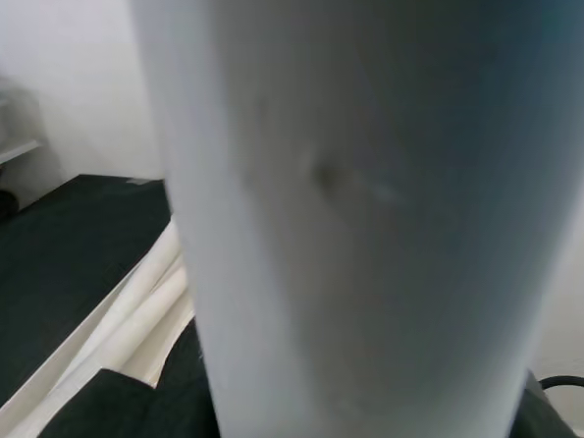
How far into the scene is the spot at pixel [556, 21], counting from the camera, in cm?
4.4 centimeters
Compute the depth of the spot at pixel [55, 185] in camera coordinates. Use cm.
89.3 centimeters
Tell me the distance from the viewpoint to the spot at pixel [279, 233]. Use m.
0.051 meters
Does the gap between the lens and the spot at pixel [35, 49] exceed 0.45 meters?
Yes
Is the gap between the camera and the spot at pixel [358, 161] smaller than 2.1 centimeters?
No
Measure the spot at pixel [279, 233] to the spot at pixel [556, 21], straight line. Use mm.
40 millimeters
